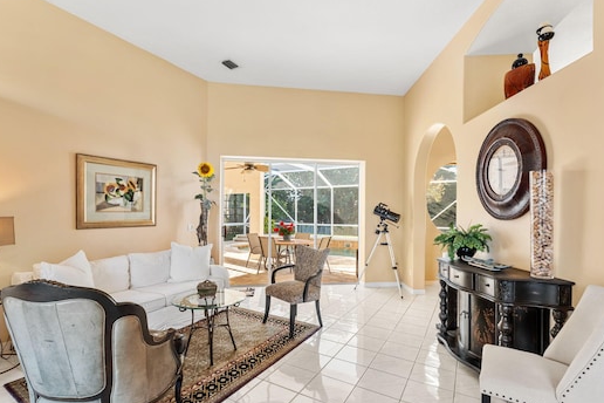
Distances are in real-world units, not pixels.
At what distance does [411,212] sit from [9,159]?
19.0ft

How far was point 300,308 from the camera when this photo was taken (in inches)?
174

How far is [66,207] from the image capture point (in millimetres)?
3328

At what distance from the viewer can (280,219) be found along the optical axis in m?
5.86

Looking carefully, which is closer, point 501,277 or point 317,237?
point 501,277

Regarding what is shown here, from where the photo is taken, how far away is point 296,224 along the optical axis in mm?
5929

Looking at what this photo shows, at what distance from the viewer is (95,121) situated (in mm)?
3670

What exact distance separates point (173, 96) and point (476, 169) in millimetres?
4524

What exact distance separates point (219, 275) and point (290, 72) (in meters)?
3.55

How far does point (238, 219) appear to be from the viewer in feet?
19.5

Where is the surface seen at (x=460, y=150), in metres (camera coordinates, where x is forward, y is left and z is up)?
(3.98, -2.05, 0.65)

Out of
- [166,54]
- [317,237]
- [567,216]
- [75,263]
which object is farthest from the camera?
[317,237]

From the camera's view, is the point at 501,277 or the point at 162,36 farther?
the point at 162,36

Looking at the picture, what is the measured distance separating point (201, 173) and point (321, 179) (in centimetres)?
243

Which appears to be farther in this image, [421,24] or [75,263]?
[421,24]

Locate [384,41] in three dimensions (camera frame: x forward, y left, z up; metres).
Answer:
(4.24, -1.12, 2.21)

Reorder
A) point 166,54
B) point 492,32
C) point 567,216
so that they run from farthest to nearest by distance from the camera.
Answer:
1. point 166,54
2. point 492,32
3. point 567,216

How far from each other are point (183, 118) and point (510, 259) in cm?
494

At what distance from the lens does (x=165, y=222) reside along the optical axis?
4.59 meters

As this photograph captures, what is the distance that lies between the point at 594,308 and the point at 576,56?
141 inches

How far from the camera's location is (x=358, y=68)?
4963 mm

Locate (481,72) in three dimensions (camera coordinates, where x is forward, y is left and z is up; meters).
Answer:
(3.94, -2.25, 1.62)

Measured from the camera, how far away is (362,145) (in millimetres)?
5855
